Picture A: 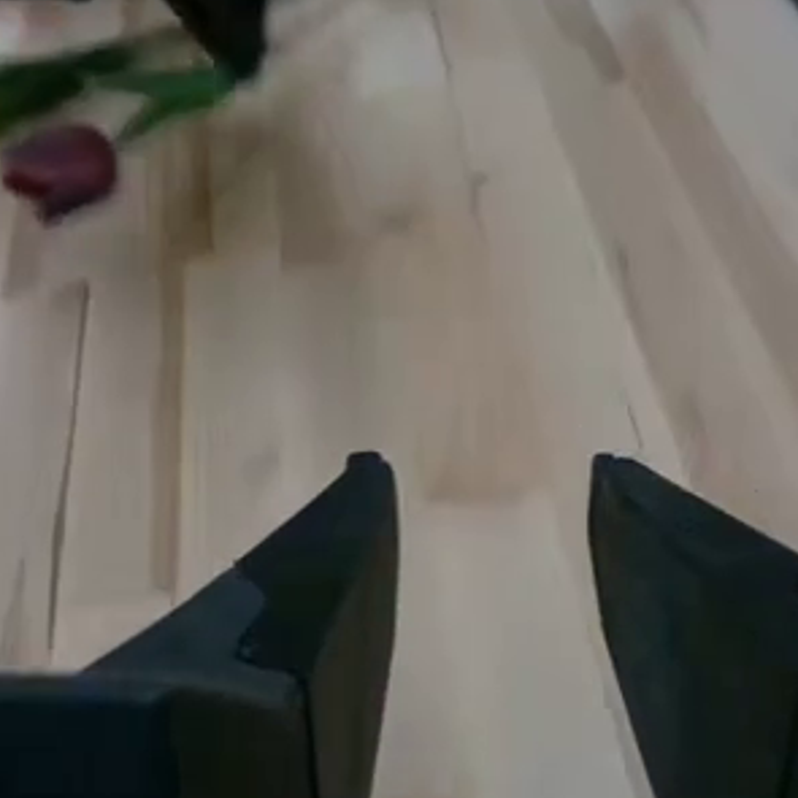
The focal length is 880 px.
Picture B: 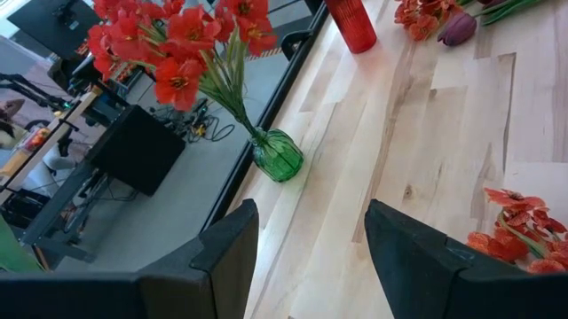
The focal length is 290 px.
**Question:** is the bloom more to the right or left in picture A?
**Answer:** left

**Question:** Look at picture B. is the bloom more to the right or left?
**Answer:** right

